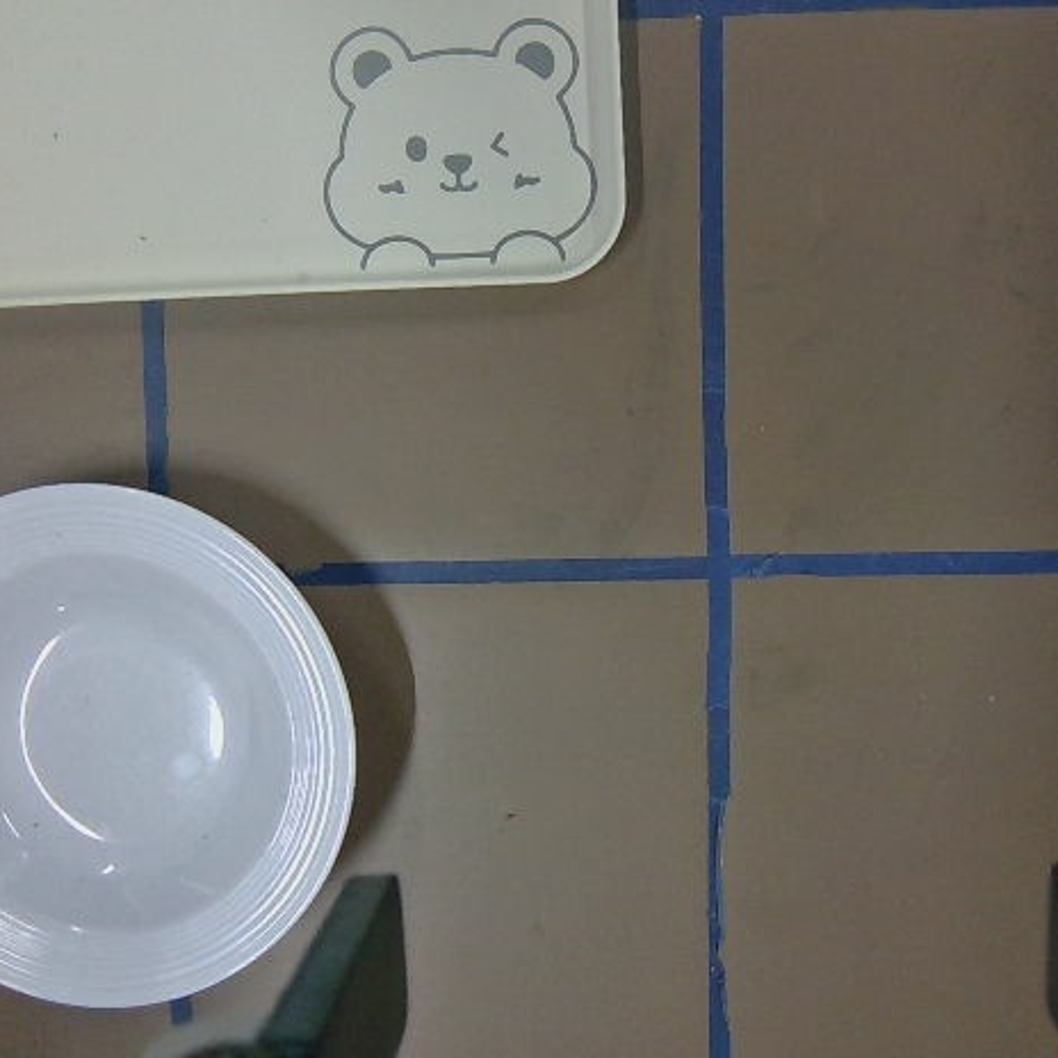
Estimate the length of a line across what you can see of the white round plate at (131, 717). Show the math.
Real size: about 22.5 cm
Edge pixels: (129, 491), (129, 1004)
Apparent size = 1004 - 491 = 513 px
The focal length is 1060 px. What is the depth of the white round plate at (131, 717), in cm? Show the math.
Distance from the camera = focal length * real size / apparent size = 1060 * 22.5 / 513 = 46.5 cm
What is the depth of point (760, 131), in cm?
44.7
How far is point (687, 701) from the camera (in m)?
0.469
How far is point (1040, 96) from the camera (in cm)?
44.2
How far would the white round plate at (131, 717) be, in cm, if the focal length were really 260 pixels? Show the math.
Distance from the camera = focal length * real size / apparent size = 260 * 22.5 / 513 = 11.4 cm
